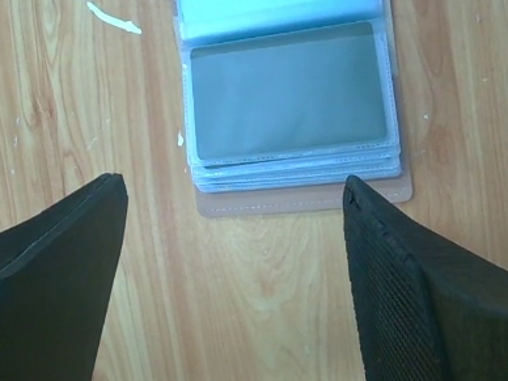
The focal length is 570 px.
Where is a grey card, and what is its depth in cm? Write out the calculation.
Position in the image: (291, 85)
Endpoints: (193, 106), (385, 80)
Size in pixels = √((385 - 193)² + (106 - 80)²) = 194 px
Physical size ≈ 8.8 cm
Depth = focal length · physical size / size in pixels = 570 · 8.8 / 194 = 25.9 cm
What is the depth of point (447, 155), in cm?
26.0
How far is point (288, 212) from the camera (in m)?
0.276
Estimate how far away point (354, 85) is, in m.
0.248
